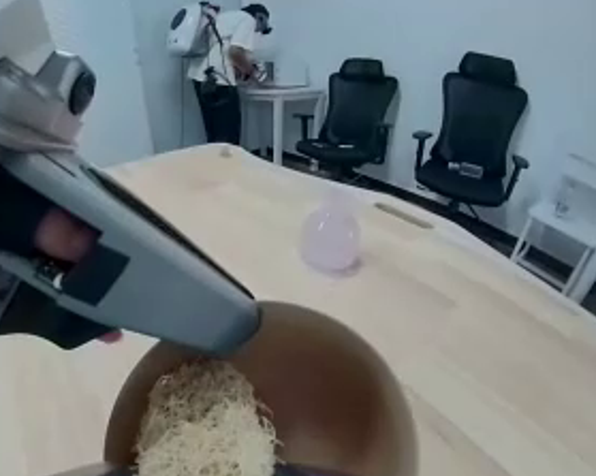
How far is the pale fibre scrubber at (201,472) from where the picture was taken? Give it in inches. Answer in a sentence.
From the lens, the pale fibre scrubber at (201,472) is about 2.8 in away.
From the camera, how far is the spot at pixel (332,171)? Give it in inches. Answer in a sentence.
The spot at pixel (332,171) has a depth from the camera of 98.9 in.
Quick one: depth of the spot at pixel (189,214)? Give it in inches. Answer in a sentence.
In camera coordinates, the spot at pixel (189,214) has a depth of 21.3 in.
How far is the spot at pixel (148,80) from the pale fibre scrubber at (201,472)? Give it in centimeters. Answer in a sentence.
The distance separating the spot at pixel (148,80) and the pale fibre scrubber at (201,472) is roughly 302.9 cm.
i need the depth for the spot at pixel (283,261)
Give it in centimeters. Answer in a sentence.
Measured from the camera, the spot at pixel (283,261) is 42.5 cm away.
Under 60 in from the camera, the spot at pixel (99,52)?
Nope
